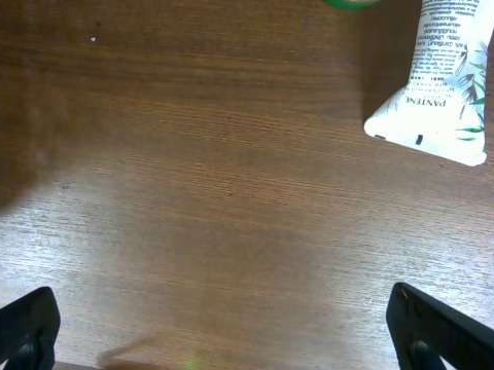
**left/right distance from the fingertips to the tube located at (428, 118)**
12.6cm to the right, roughly.

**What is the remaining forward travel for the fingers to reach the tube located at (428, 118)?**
Close to 13.2cm.

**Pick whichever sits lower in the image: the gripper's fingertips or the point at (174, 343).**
The point at (174, 343) is lower in the image.

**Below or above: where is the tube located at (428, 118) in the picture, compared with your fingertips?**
In the picture, the tube located at (428, 118) is above the fingertips.

